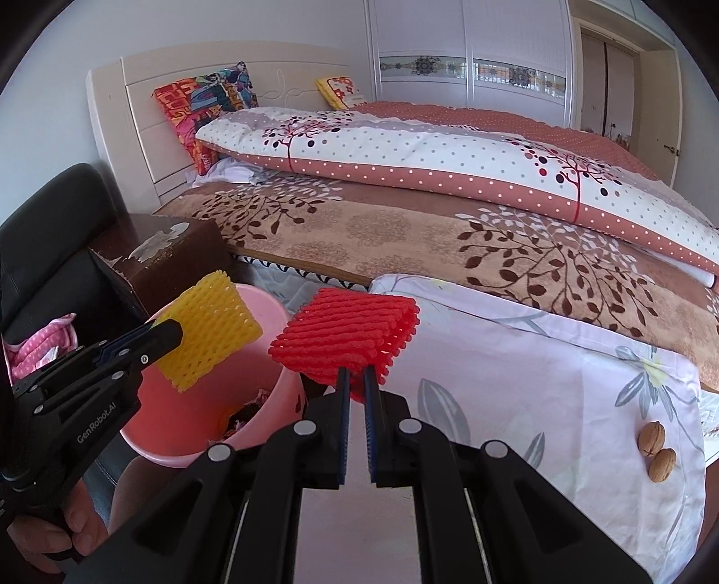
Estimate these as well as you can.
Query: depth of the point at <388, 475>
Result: About 6.5 cm
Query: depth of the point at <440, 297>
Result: About 30.5 cm
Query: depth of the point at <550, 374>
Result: About 22.3 cm
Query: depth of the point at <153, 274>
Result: About 31.9 cm
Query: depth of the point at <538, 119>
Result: About 151.1 cm
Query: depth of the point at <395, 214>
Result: About 44.3 cm
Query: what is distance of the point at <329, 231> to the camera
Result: About 43.4 cm
